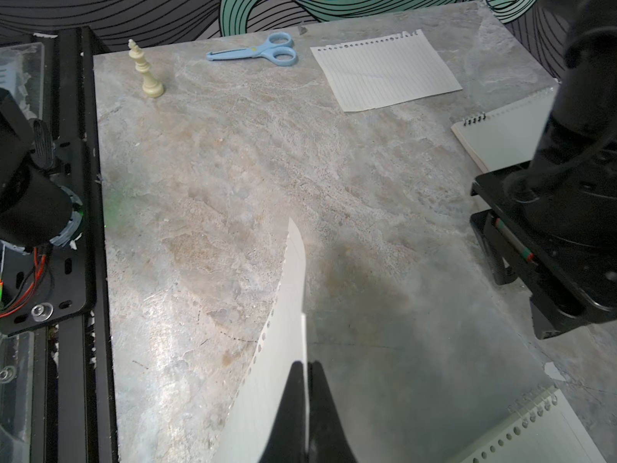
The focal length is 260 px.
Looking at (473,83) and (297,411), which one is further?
(473,83)

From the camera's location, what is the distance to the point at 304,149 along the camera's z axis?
13.76 inches

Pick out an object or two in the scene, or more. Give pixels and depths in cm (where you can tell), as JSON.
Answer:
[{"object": "cream page", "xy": [276, 361]}, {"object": "white-paged notebook", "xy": [501, 132], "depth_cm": 40.8}, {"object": "loose lined page", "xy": [384, 69], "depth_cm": 43.3}]

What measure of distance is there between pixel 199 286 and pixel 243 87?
10.94 inches

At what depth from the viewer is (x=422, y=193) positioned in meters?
0.34

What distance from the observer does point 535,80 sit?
1.551 ft

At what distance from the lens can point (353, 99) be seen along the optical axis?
1.298 feet

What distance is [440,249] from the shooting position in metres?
0.32

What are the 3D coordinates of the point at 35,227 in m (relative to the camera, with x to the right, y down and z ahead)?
(-0.244, -0.003, 0.223)

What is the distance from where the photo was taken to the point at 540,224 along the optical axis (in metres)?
0.16

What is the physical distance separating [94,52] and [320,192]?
0.39 m

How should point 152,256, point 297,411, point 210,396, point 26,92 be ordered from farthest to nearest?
point 26,92 > point 152,256 > point 210,396 > point 297,411

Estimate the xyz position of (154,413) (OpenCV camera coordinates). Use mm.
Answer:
(-134, 147, 222)

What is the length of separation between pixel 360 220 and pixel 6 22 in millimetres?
555

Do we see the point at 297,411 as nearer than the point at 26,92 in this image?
Yes

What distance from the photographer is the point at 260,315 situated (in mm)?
263

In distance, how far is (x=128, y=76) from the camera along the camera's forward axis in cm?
35.9

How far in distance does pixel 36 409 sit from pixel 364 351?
0.949 ft
